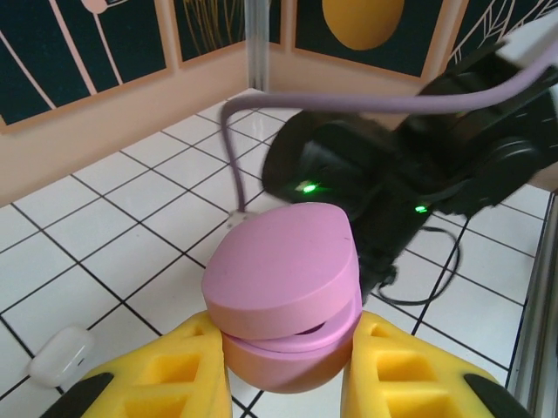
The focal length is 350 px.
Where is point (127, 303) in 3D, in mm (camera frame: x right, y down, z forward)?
(-183, 113, 418)

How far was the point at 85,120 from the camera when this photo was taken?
23.86 inches

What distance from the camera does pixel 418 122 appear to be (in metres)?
0.22

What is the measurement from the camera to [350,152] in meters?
0.20

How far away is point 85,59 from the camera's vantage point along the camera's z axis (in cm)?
56.4

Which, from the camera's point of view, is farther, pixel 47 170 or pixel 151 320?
pixel 47 170

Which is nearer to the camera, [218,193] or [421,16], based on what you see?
[218,193]

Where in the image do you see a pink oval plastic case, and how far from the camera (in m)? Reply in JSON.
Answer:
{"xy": [283, 270], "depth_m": 0.080}

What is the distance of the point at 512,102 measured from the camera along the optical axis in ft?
0.58

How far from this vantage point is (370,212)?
0.24 metres

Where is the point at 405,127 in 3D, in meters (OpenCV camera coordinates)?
(0.088, -0.057, 0.234)

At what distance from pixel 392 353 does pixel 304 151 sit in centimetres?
14.3

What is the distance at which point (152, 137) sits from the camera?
0.71m

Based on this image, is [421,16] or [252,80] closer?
[421,16]

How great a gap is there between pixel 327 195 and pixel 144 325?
300 millimetres

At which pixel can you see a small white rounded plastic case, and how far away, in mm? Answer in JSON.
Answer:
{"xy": [59, 355], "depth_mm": 351}

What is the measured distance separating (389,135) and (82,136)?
0.58m

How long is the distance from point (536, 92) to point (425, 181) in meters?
0.07

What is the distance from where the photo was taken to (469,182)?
0.19 m
